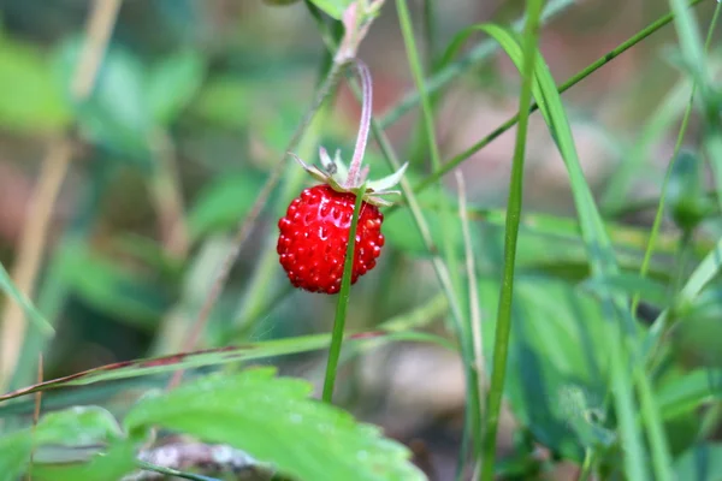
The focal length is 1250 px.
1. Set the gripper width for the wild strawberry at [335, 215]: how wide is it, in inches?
approximately 0.4 in
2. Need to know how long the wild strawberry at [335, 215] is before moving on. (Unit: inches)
approximately 1.0 in
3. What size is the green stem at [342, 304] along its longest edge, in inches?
approximately 0.8 in
